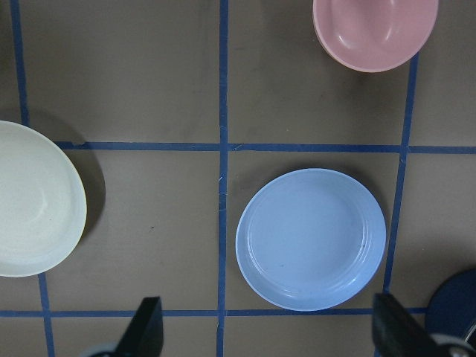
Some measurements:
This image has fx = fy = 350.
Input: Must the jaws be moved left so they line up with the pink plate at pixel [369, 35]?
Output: no
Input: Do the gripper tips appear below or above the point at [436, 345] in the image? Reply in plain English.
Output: In the image, the gripper tips are above the point at [436, 345].
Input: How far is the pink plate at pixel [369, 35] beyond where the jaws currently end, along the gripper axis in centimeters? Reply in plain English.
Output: The fingertips would draw level with the pink plate at pixel [369, 35] after a forward move of 28 centimetres.
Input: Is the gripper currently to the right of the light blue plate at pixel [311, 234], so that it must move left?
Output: no
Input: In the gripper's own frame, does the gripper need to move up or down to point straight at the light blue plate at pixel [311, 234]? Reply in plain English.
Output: In the tool frame, the vertical direction toward the light blue plate at pixel [311, 234] is down.
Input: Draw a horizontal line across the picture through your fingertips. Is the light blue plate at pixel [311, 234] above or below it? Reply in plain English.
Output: The light blue plate at pixel [311, 234] appears above the fingertips in the picture.
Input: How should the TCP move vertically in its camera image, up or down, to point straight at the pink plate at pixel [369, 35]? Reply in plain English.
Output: In my own camera frame, to point at the pink plate at pixel [369, 35] I have to go up.
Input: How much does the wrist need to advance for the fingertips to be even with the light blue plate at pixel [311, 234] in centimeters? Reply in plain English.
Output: Only counting the approach direction, the light blue plate at pixel [311, 234] is forward of the fingertip plane by 31 centimetres.
